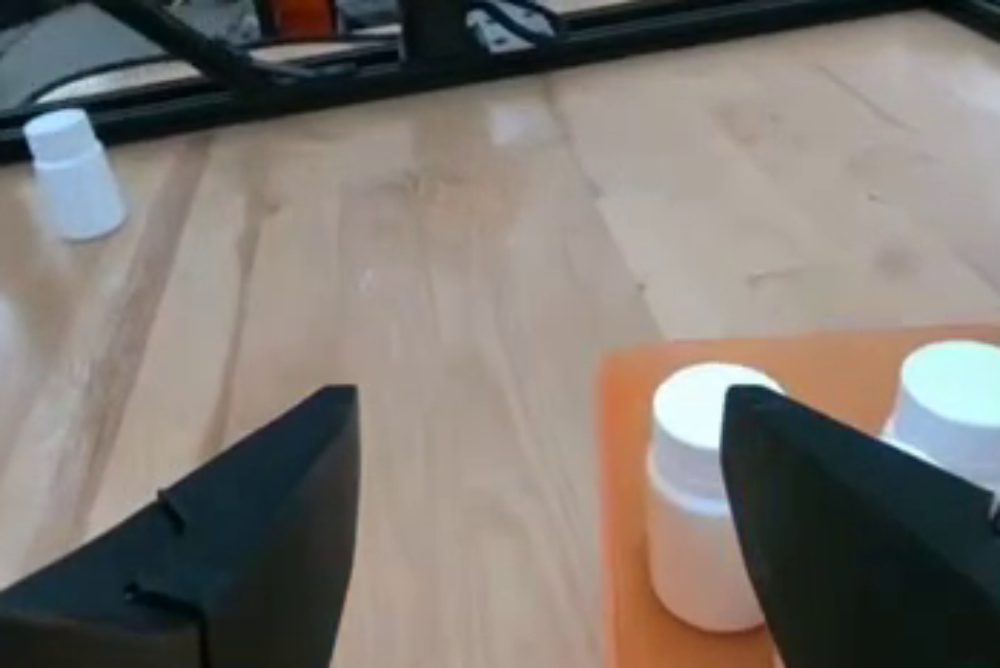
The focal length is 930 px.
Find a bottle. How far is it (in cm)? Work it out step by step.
Position in the image: (694, 557)
Edges: (697, 625), (719, 365)
Size in the image = sqrt((719 - 697)^2 + (625 - 365)^2) = 261 px
Physical size ≈ 7.5 cm
Depth = focal length * physical size / size in the image = 930 * 7.5 / 261 = 26.7 cm
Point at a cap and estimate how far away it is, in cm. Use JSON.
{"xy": [689, 397], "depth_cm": 25.0}
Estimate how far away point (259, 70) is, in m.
0.668
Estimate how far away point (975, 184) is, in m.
0.459
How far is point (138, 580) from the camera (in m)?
0.061
